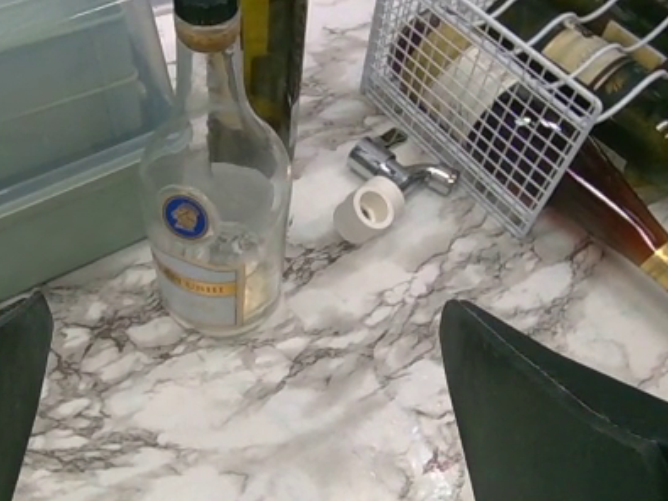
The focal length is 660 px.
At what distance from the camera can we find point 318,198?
0.542 meters

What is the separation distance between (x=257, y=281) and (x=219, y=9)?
0.608 feet

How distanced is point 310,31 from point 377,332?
337mm

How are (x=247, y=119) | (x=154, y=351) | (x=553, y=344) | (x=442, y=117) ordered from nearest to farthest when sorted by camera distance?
1. (x=247, y=119)
2. (x=154, y=351)
3. (x=553, y=344)
4. (x=442, y=117)

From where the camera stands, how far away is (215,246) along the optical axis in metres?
0.362

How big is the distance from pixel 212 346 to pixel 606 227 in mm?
299

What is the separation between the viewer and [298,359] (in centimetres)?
46.2

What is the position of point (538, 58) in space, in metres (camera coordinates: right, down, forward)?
(0.131, -0.123, 0.434)

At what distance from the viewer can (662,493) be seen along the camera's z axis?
0.226 feet

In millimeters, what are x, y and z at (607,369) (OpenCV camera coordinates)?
(191, 83, 484)

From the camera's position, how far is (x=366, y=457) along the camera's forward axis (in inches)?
16.92

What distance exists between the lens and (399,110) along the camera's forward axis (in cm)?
58.8

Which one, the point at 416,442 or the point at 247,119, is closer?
the point at 247,119

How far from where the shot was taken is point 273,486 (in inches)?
16.24

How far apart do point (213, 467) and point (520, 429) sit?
34.3 cm

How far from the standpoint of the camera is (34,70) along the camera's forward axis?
0.340m

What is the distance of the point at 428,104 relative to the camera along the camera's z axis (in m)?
0.551

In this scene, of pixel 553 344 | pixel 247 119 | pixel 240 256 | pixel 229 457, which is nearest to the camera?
pixel 247 119

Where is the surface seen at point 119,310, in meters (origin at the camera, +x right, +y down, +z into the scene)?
(-0.155, 0.043, 0.467)

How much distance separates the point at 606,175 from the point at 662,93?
93 mm

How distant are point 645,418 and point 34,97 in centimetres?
35.2

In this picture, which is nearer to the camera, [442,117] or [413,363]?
[413,363]

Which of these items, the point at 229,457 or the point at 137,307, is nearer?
the point at 229,457
